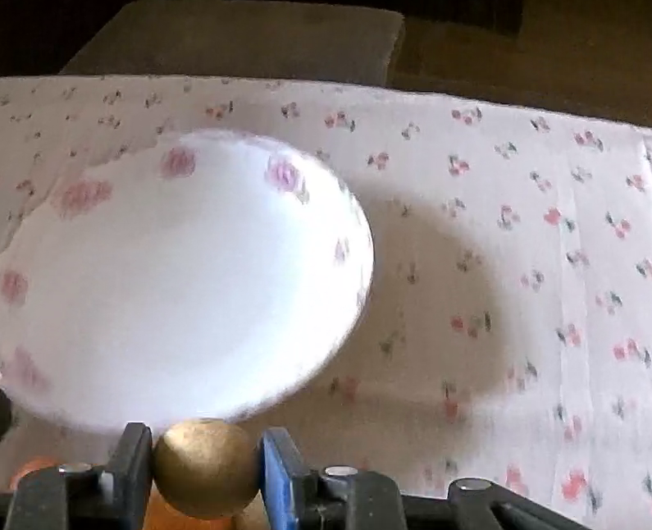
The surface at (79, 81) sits 44.1 cm from the camera.
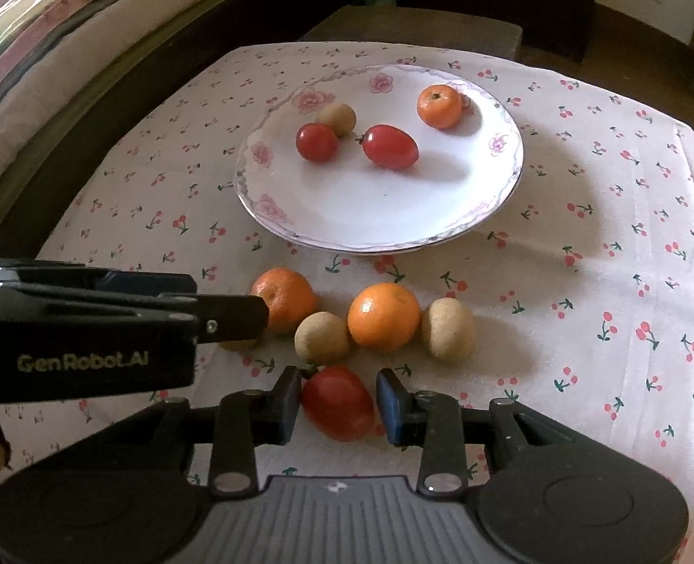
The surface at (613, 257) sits 17.8 cm from the camera.
